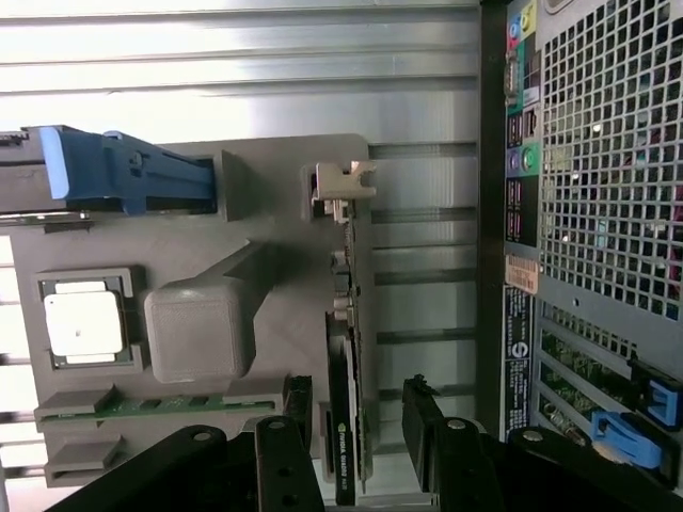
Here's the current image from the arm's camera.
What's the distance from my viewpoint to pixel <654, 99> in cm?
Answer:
13.5
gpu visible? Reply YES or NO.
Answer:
YES
